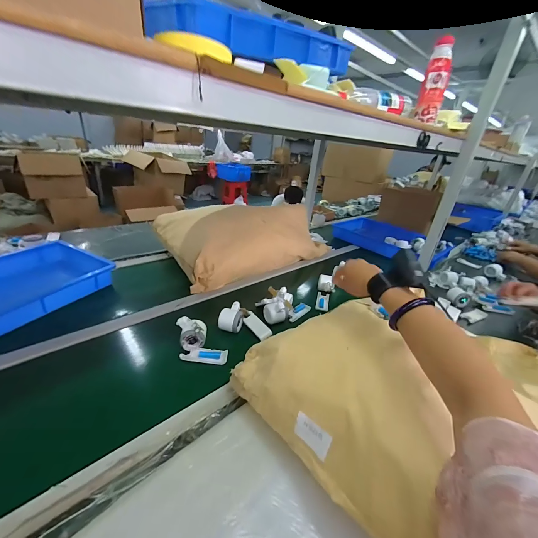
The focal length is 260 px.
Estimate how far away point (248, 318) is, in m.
0.684
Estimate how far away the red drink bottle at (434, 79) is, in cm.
69.1
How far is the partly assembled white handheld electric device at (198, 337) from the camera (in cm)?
61.2
